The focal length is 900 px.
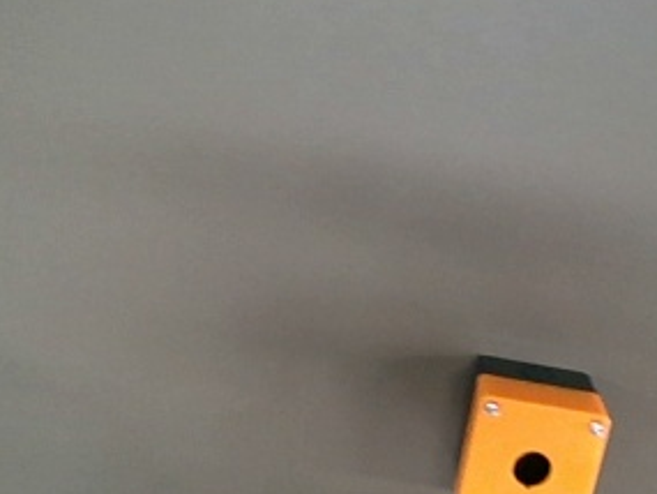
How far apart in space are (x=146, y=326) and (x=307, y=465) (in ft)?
0.439

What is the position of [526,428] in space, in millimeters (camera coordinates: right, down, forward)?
(109, 99, 480)

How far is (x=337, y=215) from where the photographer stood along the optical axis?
1.727ft

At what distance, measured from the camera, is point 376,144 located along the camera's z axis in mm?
513

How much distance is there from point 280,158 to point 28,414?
0.236m

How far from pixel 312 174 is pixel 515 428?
0.604ft

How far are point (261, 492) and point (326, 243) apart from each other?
17.2 centimetres

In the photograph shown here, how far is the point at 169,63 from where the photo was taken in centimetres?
51.6

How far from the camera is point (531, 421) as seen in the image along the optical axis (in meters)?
0.479

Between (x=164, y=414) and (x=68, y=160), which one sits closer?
(x=68, y=160)

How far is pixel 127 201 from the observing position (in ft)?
1.768

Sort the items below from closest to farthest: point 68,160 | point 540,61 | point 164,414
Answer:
point 540,61 → point 68,160 → point 164,414

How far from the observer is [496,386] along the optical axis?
1.627ft

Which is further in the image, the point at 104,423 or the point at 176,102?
the point at 104,423

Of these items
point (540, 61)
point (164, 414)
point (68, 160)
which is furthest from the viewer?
point (164, 414)

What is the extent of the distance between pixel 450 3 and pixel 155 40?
16.7 centimetres

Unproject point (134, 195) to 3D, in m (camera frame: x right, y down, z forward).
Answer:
(-0.113, -0.030, 0.537)

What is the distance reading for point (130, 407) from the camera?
0.573 metres

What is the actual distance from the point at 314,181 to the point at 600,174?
165mm

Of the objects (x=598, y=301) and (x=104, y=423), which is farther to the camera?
(x=104, y=423)

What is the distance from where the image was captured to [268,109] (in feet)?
1.691

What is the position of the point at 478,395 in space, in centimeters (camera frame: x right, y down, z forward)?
(8.4, 8.3, 49.5)

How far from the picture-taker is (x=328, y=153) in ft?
1.698
